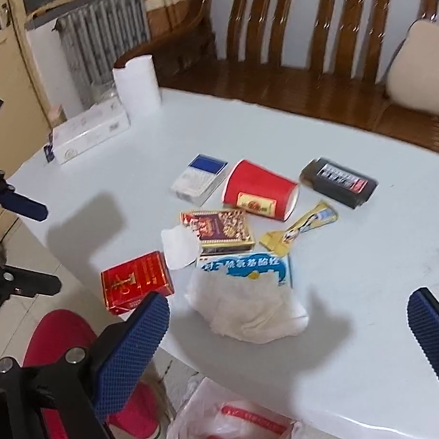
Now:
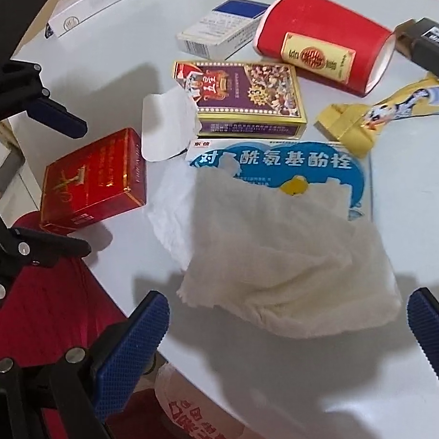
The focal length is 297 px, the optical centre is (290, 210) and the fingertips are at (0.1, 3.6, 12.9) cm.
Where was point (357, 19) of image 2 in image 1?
[275, 179]
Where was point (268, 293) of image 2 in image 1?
[250, 319]
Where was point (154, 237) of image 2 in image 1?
[190, 307]
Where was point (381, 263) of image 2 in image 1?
[296, 303]
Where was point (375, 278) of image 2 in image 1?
[294, 309]
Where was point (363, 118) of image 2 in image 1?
[282, 238]
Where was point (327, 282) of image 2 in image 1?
[273, 314]
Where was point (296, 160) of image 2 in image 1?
[252, 263]
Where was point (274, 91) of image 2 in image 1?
[236, 227]
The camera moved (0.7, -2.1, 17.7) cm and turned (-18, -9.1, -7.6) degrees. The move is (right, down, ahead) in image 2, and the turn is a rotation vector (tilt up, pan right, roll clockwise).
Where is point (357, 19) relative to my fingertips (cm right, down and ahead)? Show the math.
In image 1: (275, 179)
Lens distortion: too large to triangulate
Estimated depth ≈ 16.9 cm
Right of the camera ≈ 4.6 cm
Down from the camera ≈ -13.1 cm
Offset = (right, down, depth) - fingertips = (4.6, -13.1, 16.9) - (0.1, 3.6, 12.9) = (4.5, -16.7, 4.0) cm
Between the fingers? no
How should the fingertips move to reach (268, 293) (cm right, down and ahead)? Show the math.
In image 1: (250, 319)
Lens distortion: too large to triangulate
Estimated depth ≈ 12.3 cm
Right of the camera = (x - centre x) × depth / focal length = (268 - 290) × 12.3 / 297 = -0.9 cm
Down from the camera = (y - centre y) × depth / focal length = (293 - 210) × 12.3 / 297 = 3.4 cm
Offset = (right, down, depth) - fingertips = (-0.9, 3.4, 12.3) - (0.1, 3.6, 12.9) = (-1.0, -0.2, -0.6) cm
Between the fingers? yes
